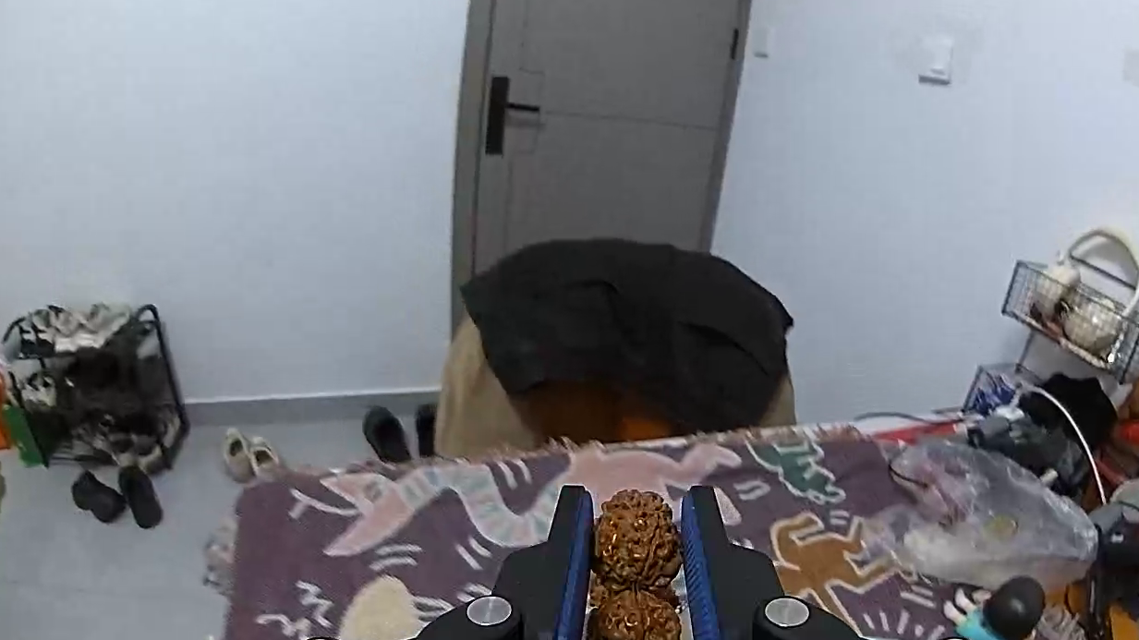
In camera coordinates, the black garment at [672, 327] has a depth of 81.3 cm.
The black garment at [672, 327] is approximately 22.8 cm in width.
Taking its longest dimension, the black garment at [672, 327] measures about 48.7 cm.
